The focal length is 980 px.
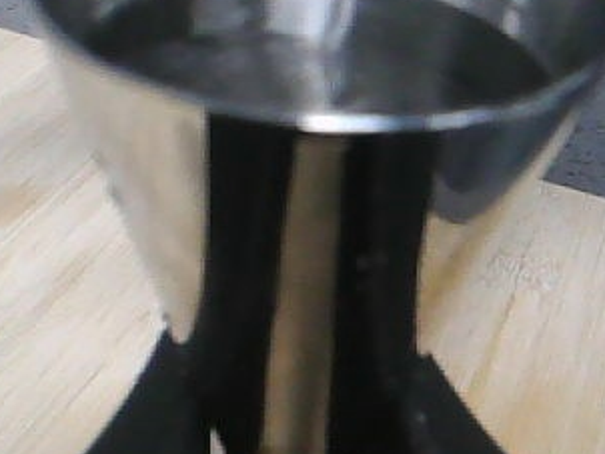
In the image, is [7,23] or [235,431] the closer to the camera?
[235,431]

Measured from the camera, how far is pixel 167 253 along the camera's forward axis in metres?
0.08

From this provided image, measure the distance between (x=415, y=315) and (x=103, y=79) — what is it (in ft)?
0.11

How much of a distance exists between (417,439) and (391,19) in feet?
0.13

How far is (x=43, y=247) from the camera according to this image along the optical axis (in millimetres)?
239

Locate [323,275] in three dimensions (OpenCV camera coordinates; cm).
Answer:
(0.2, 0.4, 7.4)

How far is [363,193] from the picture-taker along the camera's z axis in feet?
0.22

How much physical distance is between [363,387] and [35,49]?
255 mm

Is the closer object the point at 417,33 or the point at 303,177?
the point at 303,177

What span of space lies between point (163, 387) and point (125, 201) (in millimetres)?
22

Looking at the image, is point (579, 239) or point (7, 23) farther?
point (7, 23)

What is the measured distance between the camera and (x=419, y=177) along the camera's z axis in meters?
0.07

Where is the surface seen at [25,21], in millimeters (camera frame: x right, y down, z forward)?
(-105, -78, 369)

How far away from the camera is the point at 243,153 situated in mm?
65

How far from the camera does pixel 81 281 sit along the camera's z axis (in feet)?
0.76

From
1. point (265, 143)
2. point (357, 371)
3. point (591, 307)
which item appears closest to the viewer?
point (265, 143)

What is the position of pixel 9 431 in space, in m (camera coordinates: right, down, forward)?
(-0.057, 0.039, 0.197)

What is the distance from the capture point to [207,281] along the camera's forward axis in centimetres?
7.8

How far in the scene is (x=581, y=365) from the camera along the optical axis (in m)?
0.22

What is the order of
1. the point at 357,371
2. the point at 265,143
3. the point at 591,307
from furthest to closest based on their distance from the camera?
the point at 591,307, the point at 357,371, the point at 265,143

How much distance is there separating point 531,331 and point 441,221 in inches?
6.33

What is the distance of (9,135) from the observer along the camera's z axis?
10.86 inches

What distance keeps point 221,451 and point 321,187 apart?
1.22 inches
